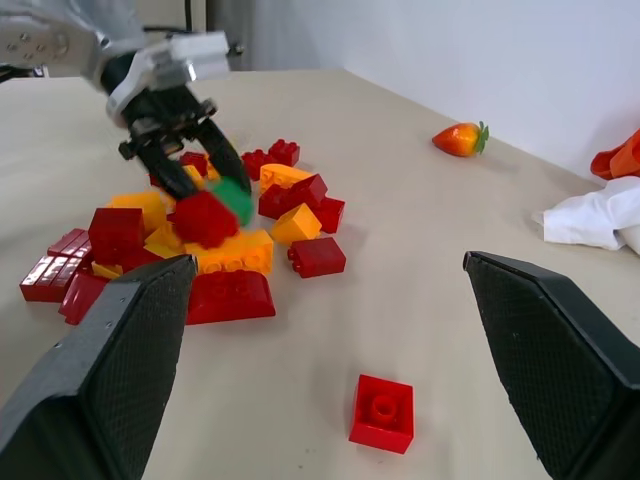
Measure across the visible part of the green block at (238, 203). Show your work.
Physical size ≈ 4.2 cm
Edges: (218, 181), (251, 216)
Size in pixels = √((251 − 218)² + (216 − 181)²) = 48 px
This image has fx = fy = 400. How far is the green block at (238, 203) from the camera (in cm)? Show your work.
Depth = focal length × physical size ÷ size in pixels = 400 × 4.2 ÷ 48 = 35.0 cm
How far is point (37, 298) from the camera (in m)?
0.260
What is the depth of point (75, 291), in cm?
24.4
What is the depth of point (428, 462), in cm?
21.2
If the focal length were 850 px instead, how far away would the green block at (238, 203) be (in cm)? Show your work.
Depth = focal length × physical size ÷ size in pixels = 850 × 4.2 ÷ 48 = 74.4 cm
